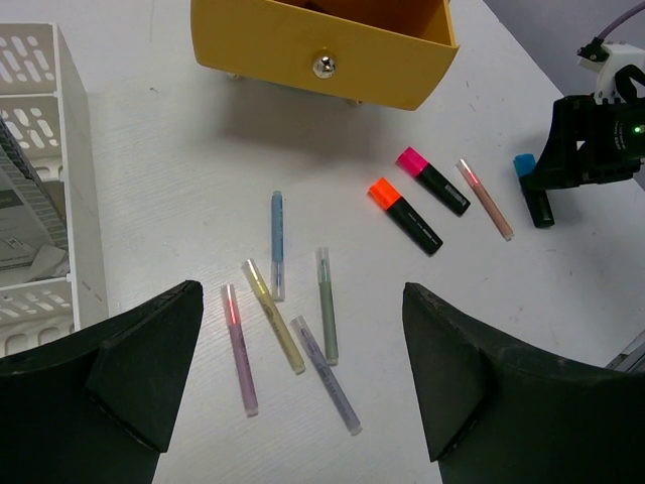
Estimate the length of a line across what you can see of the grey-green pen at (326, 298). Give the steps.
Real size: about 12.1 cm
Opposite edges: (321, 248), (333, 366)
Apparent size = sqrt((333 - 321)^2 + (366 - 248)^2) = 119 px
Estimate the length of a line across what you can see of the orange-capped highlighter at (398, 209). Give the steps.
Real size: about 10.4 cm
Opposite edges: (374, 183), (436, 249)
Apparent size = sqrt((436 - 374)^2 + (249 - 183)^2) = 91 px
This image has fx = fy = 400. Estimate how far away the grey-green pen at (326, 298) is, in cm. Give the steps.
Depth = focal length * real size / apparent size = 400 * 12.1 / 119 = 40.7 cm
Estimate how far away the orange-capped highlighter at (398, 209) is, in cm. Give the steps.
Depth = focal length * real size / apparent size = 400 * 10.4 / 91 = 45.7 cm
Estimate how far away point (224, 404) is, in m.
0.347
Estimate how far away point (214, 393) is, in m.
0.349
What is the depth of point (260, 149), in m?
0.456
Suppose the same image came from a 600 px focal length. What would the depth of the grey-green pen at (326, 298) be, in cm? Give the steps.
Depth = focal length * real size / apparent size = 600 * 12.1 / 119 = 61.0 cm
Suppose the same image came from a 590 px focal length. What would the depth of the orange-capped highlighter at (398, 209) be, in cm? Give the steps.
Depth = focal length * real size / apparent size = 590 * 10.4 / 91 = 67.4 cm
